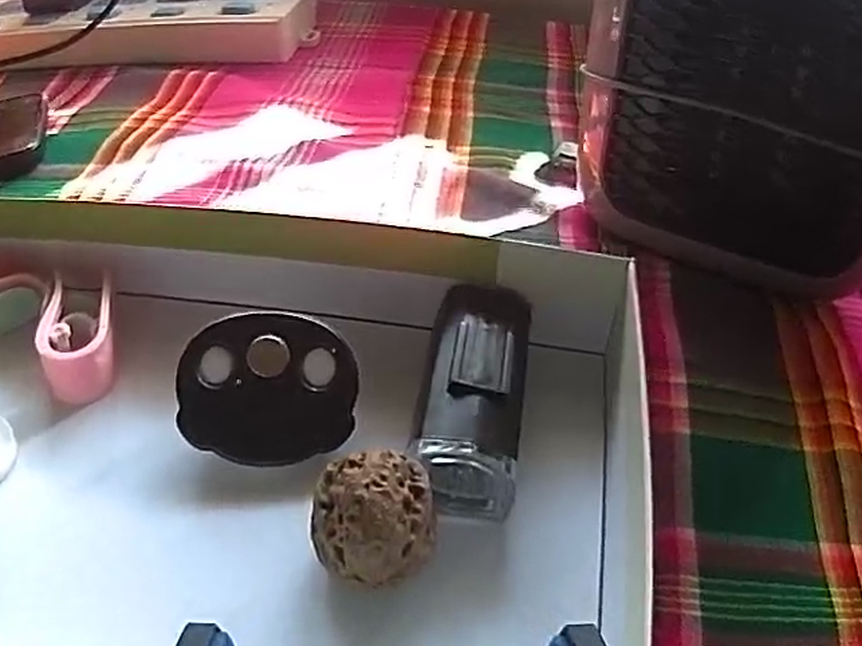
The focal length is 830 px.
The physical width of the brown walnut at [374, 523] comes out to 2.6 centimeters.
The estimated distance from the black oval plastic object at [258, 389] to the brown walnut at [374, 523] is 5.6 centimeters.
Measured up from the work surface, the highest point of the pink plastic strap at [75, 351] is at 2.0 centimeters.
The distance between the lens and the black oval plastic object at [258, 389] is 20.5 centimeters.
